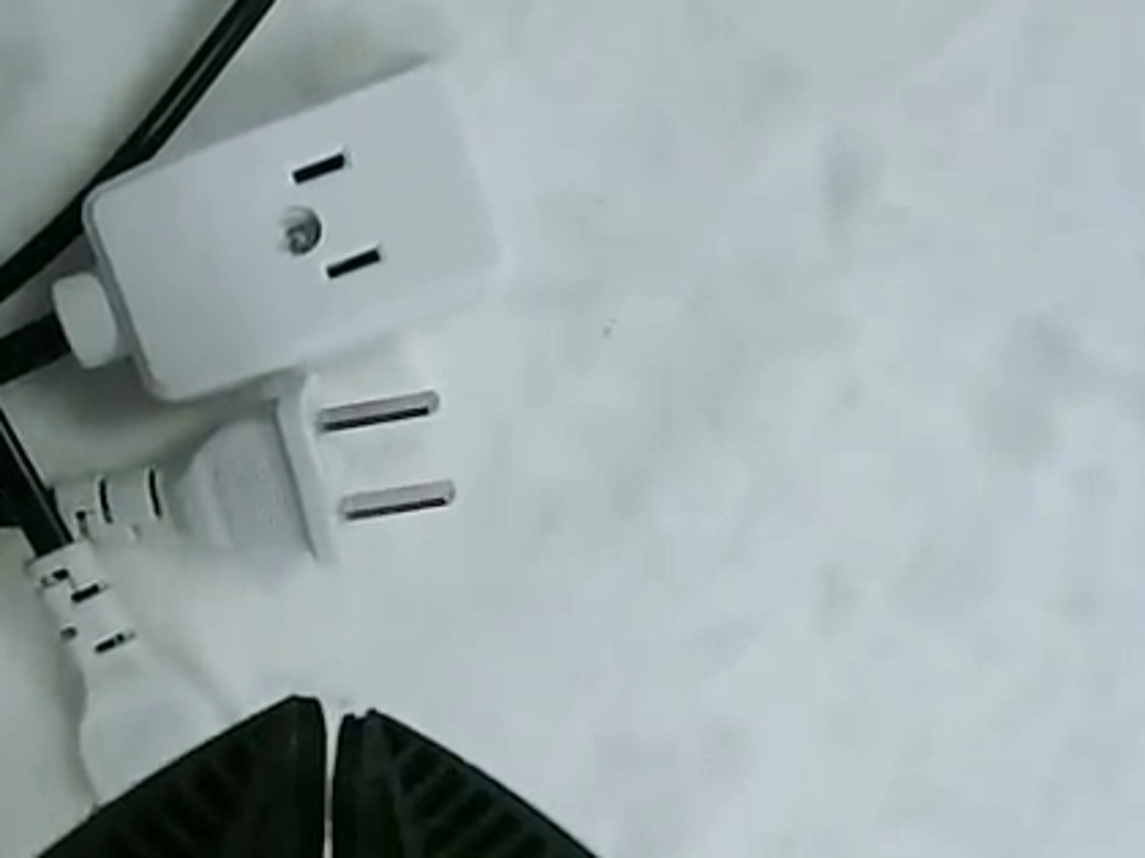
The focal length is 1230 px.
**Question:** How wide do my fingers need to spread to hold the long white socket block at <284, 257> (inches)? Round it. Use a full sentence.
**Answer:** A grasp on the long white socket block at <284, 257> requires a jaw opening of about 1 in.

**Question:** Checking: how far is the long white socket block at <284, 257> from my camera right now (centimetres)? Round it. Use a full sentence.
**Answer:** The long white socket block at <284, 257> appears at a camera distance of 15 cm.

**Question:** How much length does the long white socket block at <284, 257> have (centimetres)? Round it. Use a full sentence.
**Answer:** At its longest, the long white socket block at <284, 257> measures roughly 5 cm.

